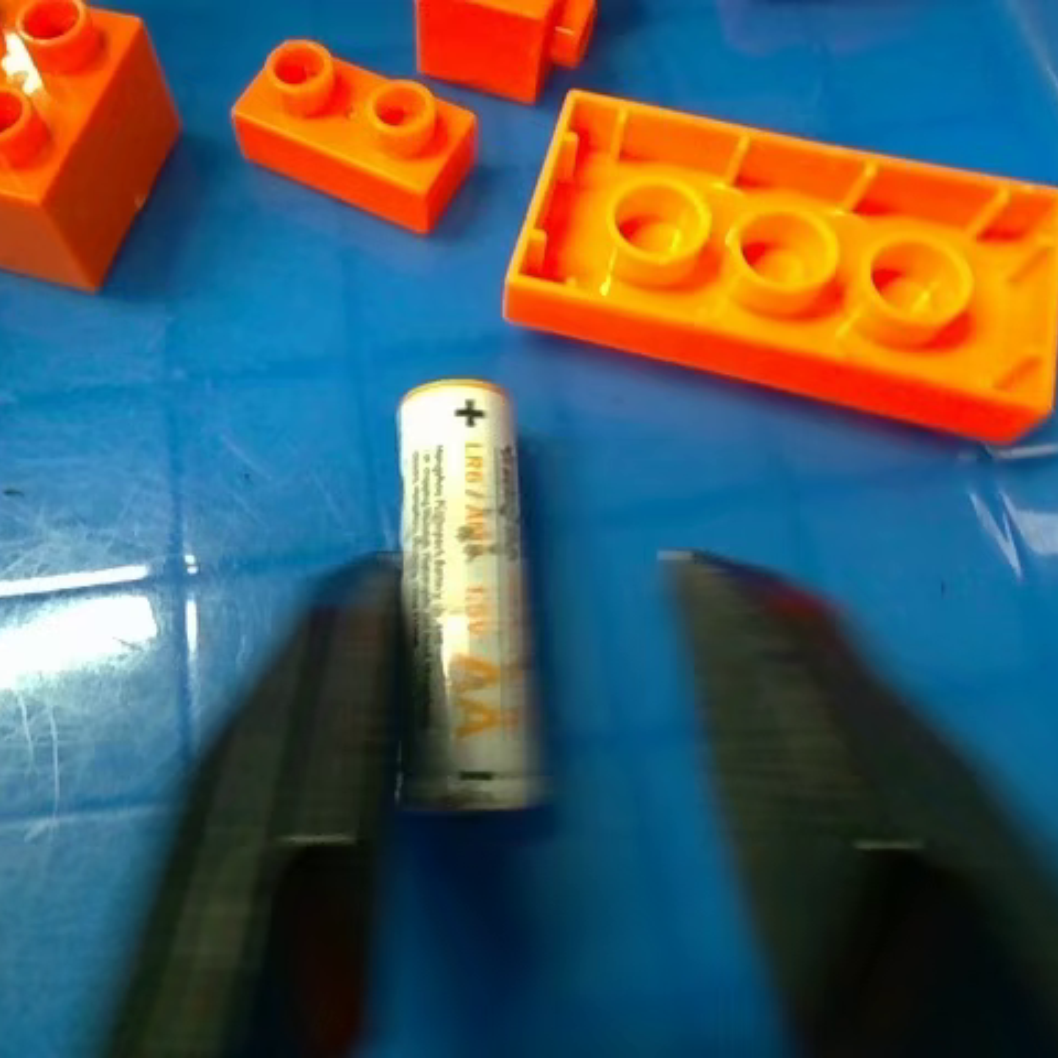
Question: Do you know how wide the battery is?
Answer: roughly 1.4 cm

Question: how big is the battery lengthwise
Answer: roughly 4.9 cm

